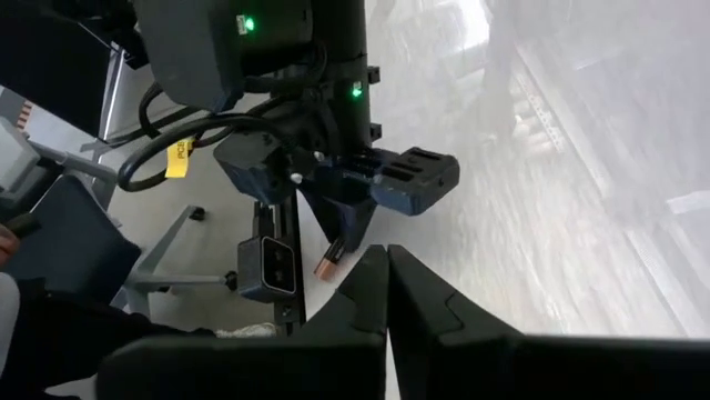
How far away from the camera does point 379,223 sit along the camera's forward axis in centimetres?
31.6

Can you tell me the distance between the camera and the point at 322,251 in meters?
0.326

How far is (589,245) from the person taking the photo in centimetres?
24.6

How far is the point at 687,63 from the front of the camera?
10.53 inches

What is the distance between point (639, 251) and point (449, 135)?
0.535 feet

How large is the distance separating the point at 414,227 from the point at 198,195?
1499mm

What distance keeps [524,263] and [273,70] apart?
0.696 feet

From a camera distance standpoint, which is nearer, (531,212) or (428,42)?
(531,212)

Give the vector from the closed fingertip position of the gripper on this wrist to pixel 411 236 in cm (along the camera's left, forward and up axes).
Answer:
(-3.6, 19.0, -1.4)

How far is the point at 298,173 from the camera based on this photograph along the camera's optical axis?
8.60 inches

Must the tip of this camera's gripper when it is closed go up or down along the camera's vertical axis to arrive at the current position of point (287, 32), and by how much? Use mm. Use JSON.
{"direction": "up", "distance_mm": 103}

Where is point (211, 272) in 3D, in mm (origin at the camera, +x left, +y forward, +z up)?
(557, 1395, -293)

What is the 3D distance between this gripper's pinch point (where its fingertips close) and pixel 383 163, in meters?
0.130

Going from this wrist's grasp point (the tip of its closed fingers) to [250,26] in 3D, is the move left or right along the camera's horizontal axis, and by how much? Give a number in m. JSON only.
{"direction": "left", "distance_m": 0.059}

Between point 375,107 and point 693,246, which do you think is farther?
point 375,107

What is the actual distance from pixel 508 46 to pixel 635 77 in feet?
0.347

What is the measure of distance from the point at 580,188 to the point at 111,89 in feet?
9.156

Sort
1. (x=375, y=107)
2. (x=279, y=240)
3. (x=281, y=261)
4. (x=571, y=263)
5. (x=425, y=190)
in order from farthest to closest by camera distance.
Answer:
(x=375, y=107) > (x=279, y=240) > (x=281, y=261) > (x=571, y=263) > (x=425, y=190)

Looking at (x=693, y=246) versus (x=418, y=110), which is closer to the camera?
(x=693, y=246)

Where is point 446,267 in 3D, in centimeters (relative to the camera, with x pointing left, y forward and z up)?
(-7.1, 27.8, -5.4)

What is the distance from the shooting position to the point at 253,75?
7.28 inches

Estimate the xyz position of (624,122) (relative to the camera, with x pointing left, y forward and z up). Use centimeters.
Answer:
(-20.3, 26.8, 5.6)

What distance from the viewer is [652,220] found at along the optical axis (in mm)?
237

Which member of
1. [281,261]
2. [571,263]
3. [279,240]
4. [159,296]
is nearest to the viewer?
[571,263]

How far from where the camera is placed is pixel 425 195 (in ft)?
0.698

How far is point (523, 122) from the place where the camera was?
300 millimetres

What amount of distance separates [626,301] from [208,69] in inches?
10.96
